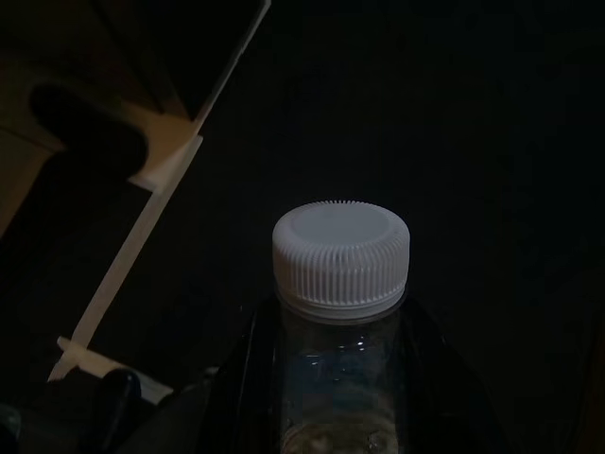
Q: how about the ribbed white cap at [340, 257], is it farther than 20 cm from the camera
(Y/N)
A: N.
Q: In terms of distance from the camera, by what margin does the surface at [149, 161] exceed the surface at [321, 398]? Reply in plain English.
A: The surface at [149, 161] is farther by 49.2 cm.
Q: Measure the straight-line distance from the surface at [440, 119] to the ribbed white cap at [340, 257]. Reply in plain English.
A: 59.2 cm
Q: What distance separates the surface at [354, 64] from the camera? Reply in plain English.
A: It's about 60.4 cm away.
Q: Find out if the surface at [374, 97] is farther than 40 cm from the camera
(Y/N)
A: Y.
